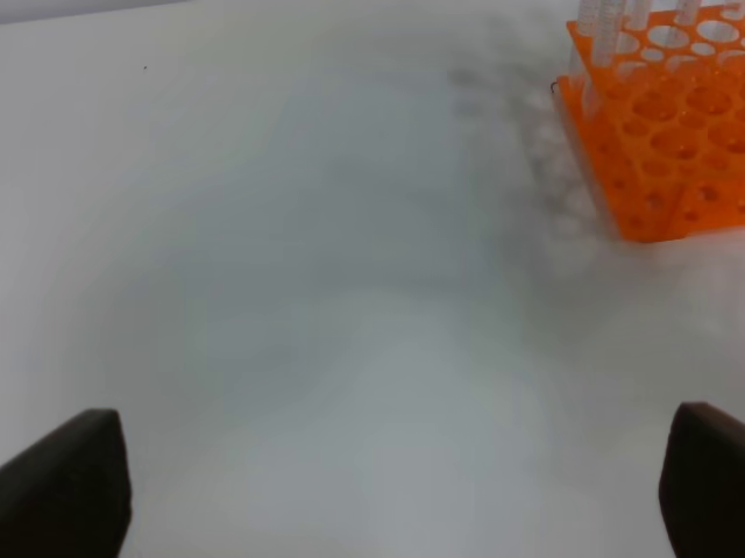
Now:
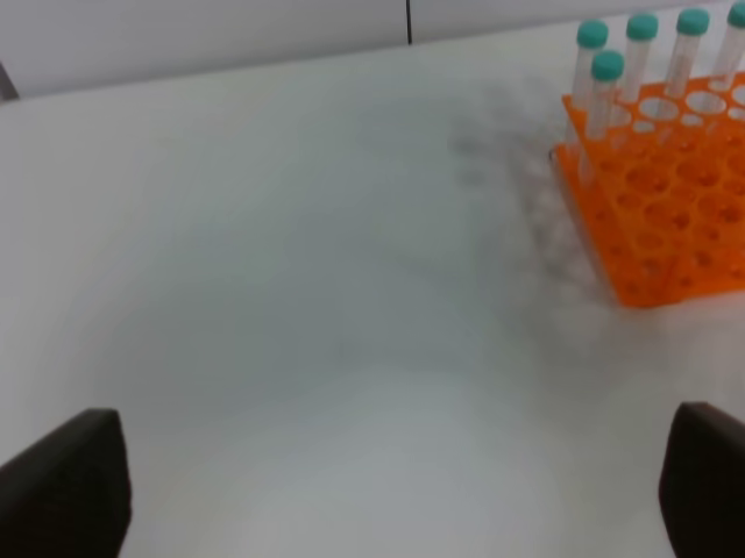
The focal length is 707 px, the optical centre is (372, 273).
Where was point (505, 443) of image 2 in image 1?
[500, 377]
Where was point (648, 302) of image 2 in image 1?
[652, 237]
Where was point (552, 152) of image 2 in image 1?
[554, 85]
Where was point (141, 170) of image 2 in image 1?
[121, 97]
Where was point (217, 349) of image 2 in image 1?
[198, 279]
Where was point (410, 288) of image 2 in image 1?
[403, 221]
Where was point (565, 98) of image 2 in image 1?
[570, 24]
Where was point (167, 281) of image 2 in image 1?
[146, 210]
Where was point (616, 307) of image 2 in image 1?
[618, 242]
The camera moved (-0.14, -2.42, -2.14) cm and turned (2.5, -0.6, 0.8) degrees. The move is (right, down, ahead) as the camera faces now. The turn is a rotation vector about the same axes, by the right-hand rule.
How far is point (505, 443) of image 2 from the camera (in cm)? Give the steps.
Match in image 1: (500, 377)
Lens distortion: small
Without the rotation = (500, 377) rotated by (-2.5, 0.6, -0.8) degrees = (510, 407)
Parallax in y = 407 - 443 = -36 px
Pixels from centre = 407 - 273 = 134 px
Depth = (focal length * move down - pixels from centre * move ahead) / parallax = (707 * (-2.42) - 134 * (-2.14)) / (-36) = (-1710.94 - (-286.76)) / (-36) = -1424.18 / (-36) = 39.6 cm
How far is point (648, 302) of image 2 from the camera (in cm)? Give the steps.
Match in image 1: (652, 237)
Lens distortion: small
Without the rotation = (652, 237) rotated by (-2.5, 0.6, -0.8) degrees = (660, 264)
Parallax in y = 264 - 302 = -38 px
Pixels from centre = 264 - 273 = -9 px
Depth = (focal length * move down - pixels from centre * move ahead) / parallax = (707 * (-2.42) - (-9) * (-2.14)) / (-38) = (-1710.94 - 19.26) / (-38) = -1730.2 / (-38) = 45.5 cm
